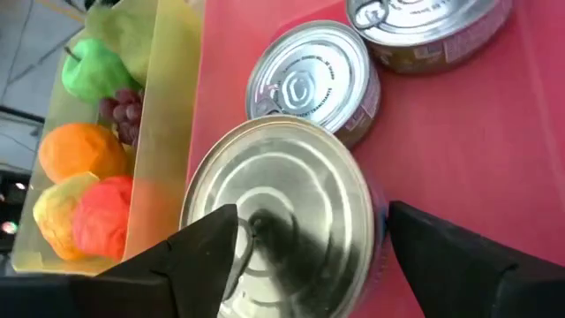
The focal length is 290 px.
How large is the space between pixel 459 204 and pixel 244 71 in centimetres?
19.1

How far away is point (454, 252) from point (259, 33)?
23.6 cm

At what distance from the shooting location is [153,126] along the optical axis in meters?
0.215

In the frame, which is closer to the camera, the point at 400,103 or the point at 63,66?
the point at 400,103

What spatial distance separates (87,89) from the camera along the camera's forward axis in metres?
0.281

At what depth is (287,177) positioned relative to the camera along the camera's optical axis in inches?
4.46

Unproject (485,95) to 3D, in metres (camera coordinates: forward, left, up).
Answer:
(0.149, -0.106, 0.035)

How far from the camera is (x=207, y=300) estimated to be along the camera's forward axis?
0.251 feet

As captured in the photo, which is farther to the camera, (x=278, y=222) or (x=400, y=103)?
(x=400, y=103)

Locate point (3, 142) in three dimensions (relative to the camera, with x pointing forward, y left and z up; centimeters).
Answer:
(268.6, 266.4, 18.4)

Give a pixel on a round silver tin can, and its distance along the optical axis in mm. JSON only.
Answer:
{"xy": [282, 203], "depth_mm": 112}

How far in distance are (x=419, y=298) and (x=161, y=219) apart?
0.174 meters

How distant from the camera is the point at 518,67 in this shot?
0.474 feet

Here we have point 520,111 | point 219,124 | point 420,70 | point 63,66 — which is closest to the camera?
point 520,111

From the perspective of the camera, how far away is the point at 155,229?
7.78 inches

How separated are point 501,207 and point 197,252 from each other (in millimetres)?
142

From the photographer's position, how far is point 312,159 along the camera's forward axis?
0.110m

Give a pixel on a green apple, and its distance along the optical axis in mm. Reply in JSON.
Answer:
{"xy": [93, 71], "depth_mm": 280}

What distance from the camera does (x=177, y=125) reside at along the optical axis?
23.4 centimetres
